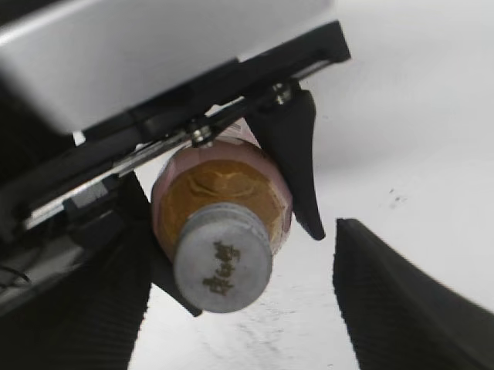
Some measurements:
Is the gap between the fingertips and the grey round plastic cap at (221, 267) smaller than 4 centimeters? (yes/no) Yes
